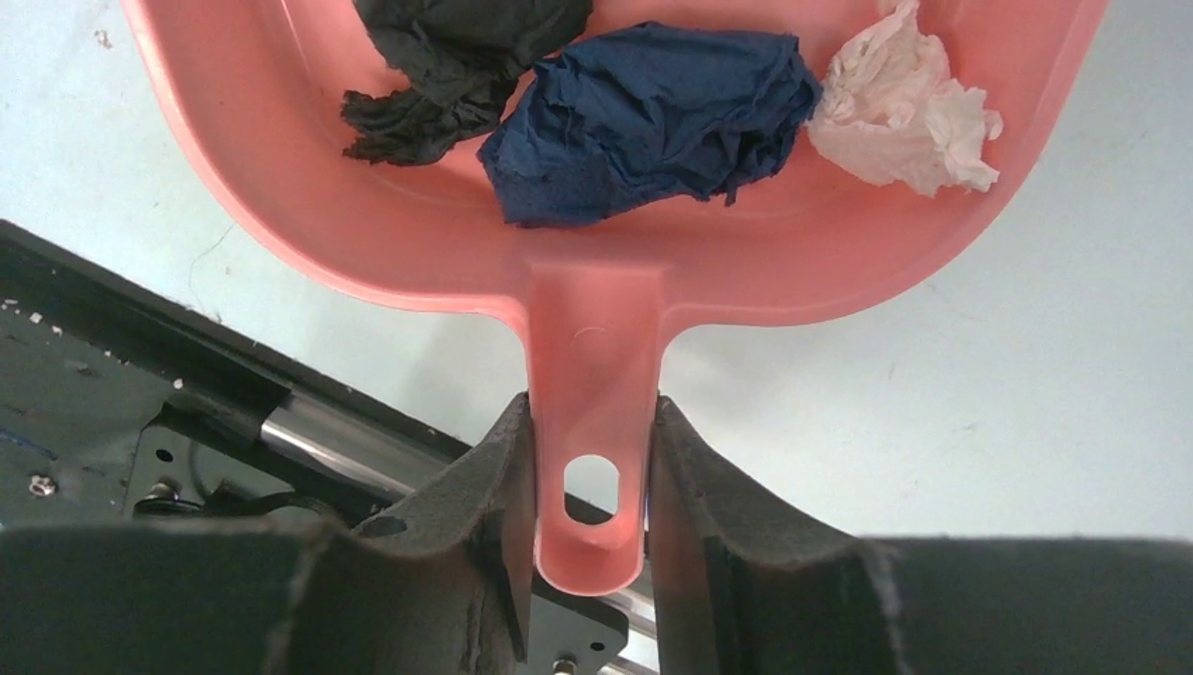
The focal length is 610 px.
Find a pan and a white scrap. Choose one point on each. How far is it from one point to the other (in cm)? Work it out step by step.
Pan: at (282, 169), depth ≈ 11.2 cm
White scrap: at (908, 106), depth ≈ 10.6 cm
Offset across the image ≈ 11.4 cm
Depth offset = 11.2 − 10.6 = 0.6 cm
Total distance = √(offset across the image² + depth offset²) = √(11.4² + 0.6²) = 11.4 cm
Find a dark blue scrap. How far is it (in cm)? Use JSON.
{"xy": [647, 113], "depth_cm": 10.7}
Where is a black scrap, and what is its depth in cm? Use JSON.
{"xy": [450, 56], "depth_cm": 10.5}
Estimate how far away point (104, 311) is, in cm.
20.4
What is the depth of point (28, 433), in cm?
22.4
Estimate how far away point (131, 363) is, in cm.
20.7
